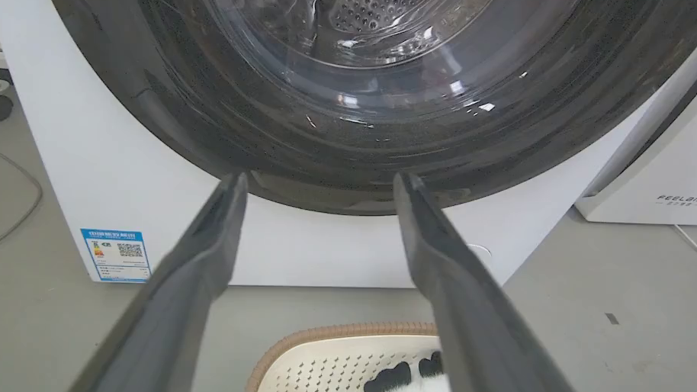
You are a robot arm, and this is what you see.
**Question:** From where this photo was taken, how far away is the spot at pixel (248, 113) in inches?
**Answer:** 12 in or so.

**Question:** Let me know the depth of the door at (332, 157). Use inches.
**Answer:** It's 13 in away.

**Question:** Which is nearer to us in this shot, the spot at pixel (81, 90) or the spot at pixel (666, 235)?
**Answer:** Going with the spot at pixel (81, 90).

